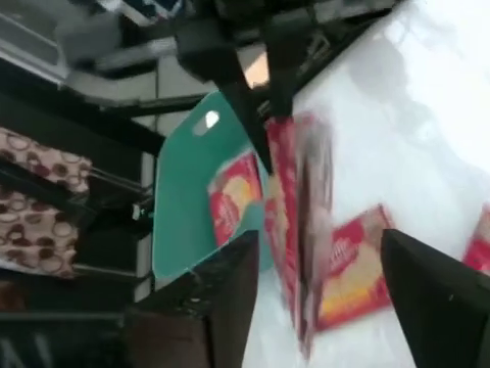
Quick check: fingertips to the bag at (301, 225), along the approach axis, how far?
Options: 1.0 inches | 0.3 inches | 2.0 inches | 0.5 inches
2.0 inches
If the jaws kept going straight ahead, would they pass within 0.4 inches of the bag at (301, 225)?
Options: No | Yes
No
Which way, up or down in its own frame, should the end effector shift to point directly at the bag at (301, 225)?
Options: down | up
down
